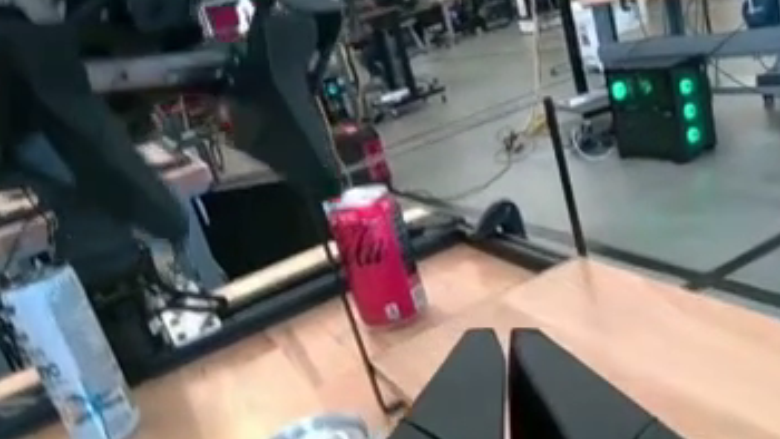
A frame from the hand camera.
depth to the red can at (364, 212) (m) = 0.627
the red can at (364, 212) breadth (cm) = 5.7
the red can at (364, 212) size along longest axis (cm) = 12.6
